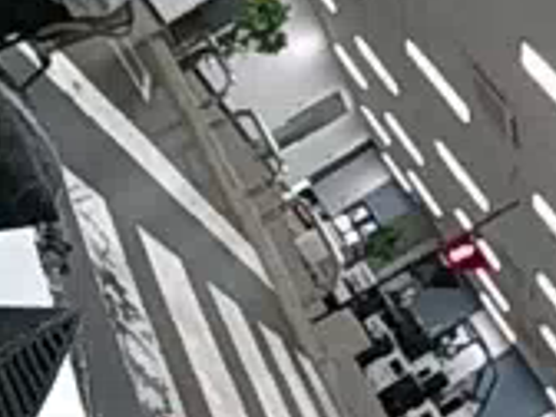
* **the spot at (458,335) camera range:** 9.57 metres
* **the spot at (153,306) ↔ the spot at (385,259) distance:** 5.49 metres
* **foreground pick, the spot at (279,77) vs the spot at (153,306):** the spot at (153,306)
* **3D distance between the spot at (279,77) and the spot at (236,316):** 3.98 metres
